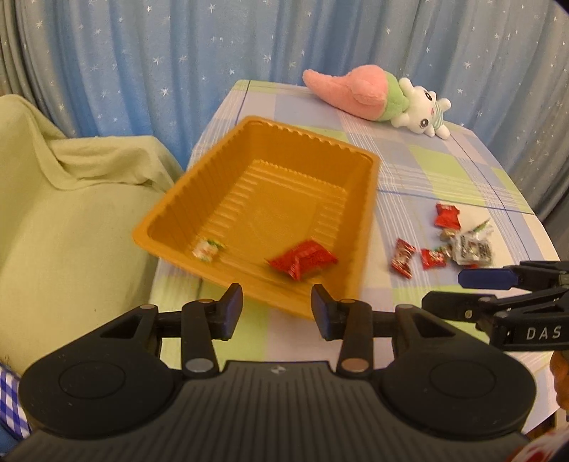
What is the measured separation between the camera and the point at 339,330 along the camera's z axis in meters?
0.092

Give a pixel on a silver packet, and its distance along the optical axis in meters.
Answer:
[473, 247], 0.311 meters

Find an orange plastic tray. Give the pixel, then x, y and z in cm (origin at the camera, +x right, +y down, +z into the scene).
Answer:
(306, 133), at (4.3, -13.6, 37.8)

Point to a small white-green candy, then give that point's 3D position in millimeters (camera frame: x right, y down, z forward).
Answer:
(206, 249), at (-79, 27, 289)

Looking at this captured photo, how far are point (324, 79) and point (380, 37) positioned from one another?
0.245 metres

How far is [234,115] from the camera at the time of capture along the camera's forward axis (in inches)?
20.44

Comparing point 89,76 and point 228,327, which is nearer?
point 228,327

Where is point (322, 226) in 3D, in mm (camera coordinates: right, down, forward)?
(59, 2, 348)

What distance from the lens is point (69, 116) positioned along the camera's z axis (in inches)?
29.20

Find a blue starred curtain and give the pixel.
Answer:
[178, 53]

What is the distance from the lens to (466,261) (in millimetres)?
305

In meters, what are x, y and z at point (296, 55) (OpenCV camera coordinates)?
(0.055, -0.500, 0.666)

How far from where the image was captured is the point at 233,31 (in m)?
0.606

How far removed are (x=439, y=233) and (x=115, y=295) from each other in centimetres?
72.6

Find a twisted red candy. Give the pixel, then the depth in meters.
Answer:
(404, 258), 0.307 meters

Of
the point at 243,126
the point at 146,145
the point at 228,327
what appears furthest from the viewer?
the point at 146,145

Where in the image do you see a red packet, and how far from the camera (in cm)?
(302, 261), 26.9 cm

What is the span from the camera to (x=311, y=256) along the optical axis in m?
0.274

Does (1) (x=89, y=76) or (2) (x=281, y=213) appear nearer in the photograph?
(2) (x=281, y=213)

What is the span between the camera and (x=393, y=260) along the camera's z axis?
309mm

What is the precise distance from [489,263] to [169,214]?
444 millimetres

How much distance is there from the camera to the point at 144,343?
6.6 centimetres

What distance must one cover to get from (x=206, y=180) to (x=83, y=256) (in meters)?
0.592
